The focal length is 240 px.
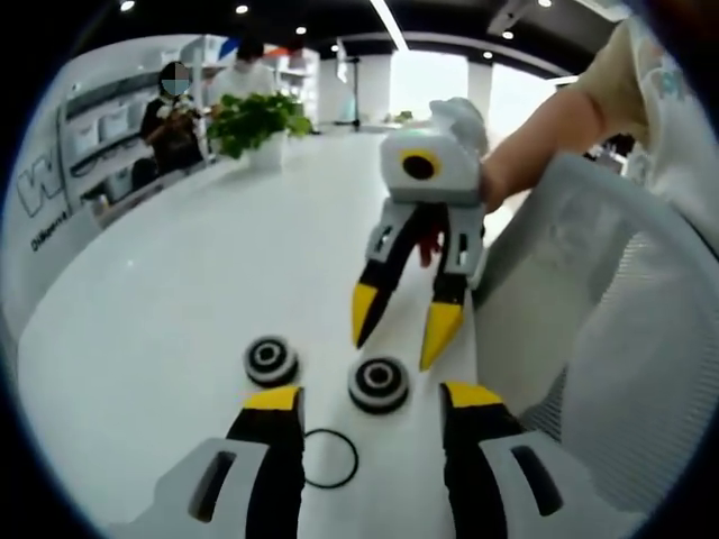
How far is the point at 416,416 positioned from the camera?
0.148m

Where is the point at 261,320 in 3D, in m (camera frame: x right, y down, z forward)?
(-0.104, 0.044, 0.215)

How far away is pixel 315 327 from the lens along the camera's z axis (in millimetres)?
211

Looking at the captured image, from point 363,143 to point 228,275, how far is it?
1.123 m

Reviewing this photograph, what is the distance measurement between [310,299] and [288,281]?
42 mm

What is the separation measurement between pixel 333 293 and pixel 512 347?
197mm

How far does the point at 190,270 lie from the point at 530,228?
1.447 ft

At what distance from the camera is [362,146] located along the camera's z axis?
1.039 m

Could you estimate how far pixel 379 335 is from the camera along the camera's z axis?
0.676 feet

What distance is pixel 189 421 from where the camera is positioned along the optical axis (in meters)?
0.125

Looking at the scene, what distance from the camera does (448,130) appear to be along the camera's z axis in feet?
0.439

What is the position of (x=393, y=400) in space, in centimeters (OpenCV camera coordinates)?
(1.8, 8.3, 14.3)

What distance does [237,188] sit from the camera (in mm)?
576

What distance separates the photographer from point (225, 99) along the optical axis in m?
0.523

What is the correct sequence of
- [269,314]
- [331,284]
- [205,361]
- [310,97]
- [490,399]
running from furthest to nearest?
[310,97]
[331,284]
[269,314]
[205,361]
[490,399]

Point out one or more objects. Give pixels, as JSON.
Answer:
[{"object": "loose black ring", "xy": [327, 458]}]

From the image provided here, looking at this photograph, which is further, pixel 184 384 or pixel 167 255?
pixel 167 255
